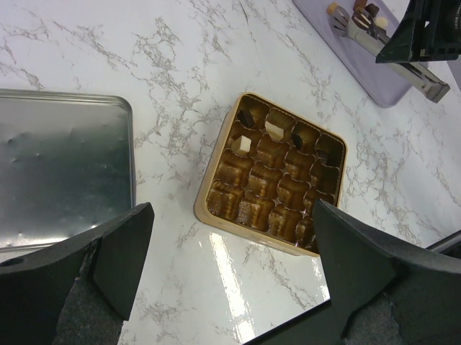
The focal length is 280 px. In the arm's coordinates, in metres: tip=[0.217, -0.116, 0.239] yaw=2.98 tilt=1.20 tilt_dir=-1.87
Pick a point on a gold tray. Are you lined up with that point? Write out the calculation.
Gold tray: at (258, 195)
Where the gripper would land if lowered straight down: (173, 239)
Error right in the picture ≈ 0.108 m
Error up in the picture ≈ 0.060 m
Picture right, in the arm's axes = (cos(yaw), sin(yaw)) = (cos(2.98), sin(2.98)) = (-0.987, 0.161)
Picture up, in the arm's axes = (-sin(yaw), cos(yaw)) = (-0.161, -0.987)
Move = error right × picture right + error up × picture up = 0.108 × (-0.987, 0.161) + 0.060 × (-0.161, -0.987) = (-0.116, -0.042) m
Target = tip + move = (0.217, -0.116) + (-0.116, -0.042) = (0.101, -0.158) m
Distance to move = √((-0.116)² + (-0.042)²) = 0.123 m
Lined up (within 0.02 m)? 0.123 ≥ 0.02, so no
